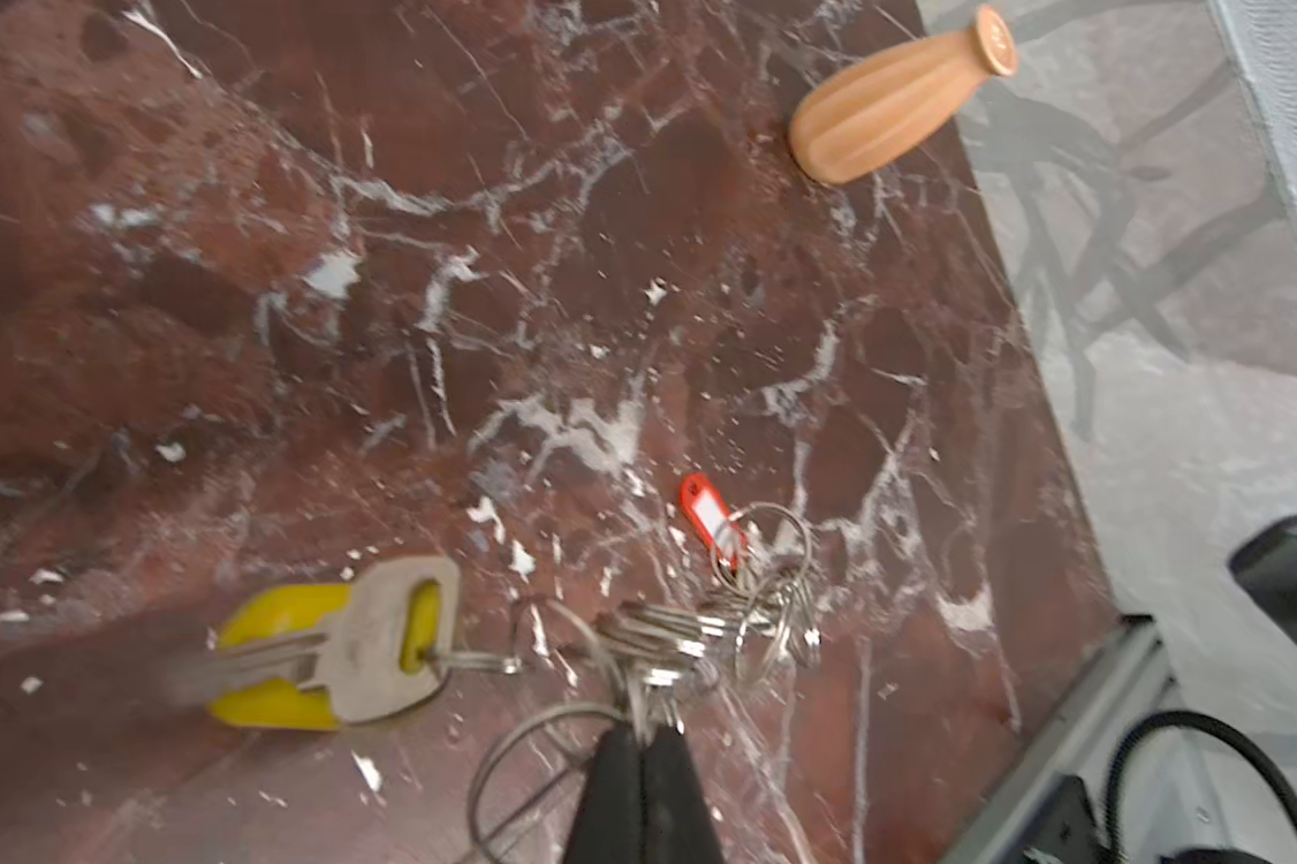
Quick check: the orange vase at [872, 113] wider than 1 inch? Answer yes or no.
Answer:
Yes.
